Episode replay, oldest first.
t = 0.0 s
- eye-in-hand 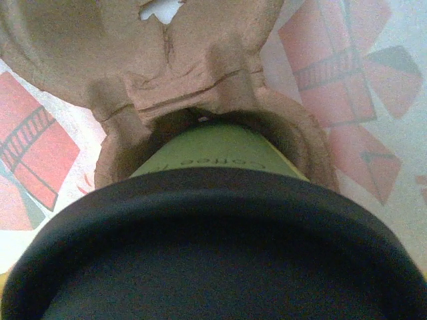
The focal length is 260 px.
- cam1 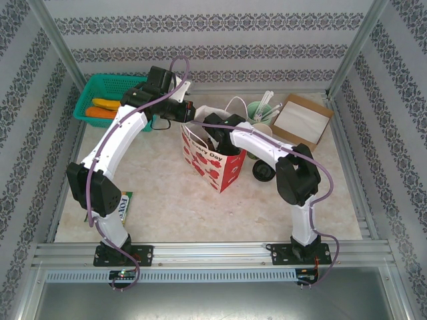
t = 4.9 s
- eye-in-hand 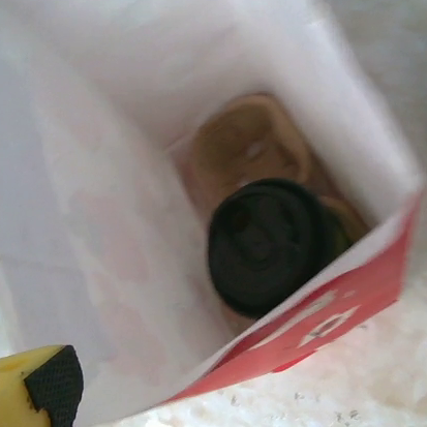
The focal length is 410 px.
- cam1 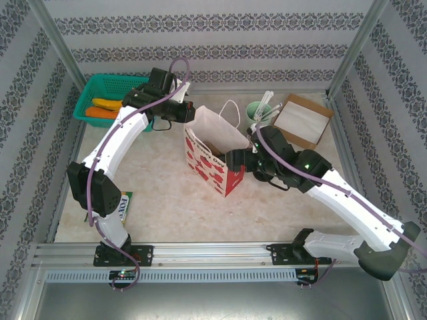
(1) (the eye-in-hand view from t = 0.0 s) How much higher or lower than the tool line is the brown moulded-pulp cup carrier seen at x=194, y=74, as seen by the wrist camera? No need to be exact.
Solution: 2 in up
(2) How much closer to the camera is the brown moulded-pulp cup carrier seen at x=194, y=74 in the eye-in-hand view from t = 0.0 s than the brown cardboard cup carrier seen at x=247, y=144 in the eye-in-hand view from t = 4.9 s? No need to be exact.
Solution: 10 in
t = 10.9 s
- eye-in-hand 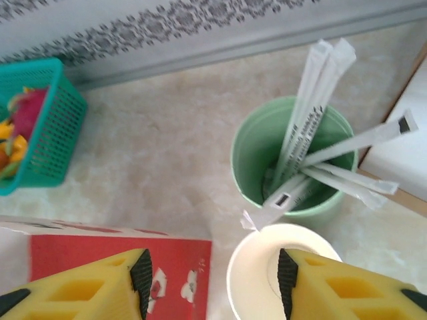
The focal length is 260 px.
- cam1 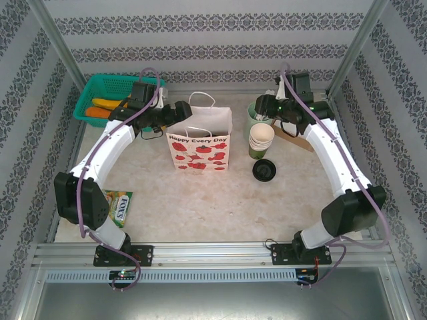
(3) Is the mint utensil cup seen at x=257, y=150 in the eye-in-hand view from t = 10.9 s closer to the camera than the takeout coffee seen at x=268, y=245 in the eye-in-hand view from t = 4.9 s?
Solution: no
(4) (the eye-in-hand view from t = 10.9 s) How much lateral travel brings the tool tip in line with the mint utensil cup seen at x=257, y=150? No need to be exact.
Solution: 2 in to the right
